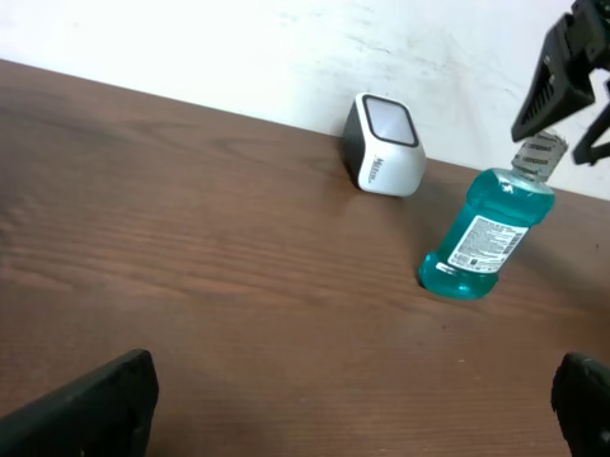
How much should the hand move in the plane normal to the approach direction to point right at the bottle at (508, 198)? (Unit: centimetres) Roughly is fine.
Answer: right: 13 centimetres, down: 5 centimetres
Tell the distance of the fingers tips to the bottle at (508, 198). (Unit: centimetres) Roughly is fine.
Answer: 28 centimetres
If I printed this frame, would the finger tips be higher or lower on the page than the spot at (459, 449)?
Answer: higher
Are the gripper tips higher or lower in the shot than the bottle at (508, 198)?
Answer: lower
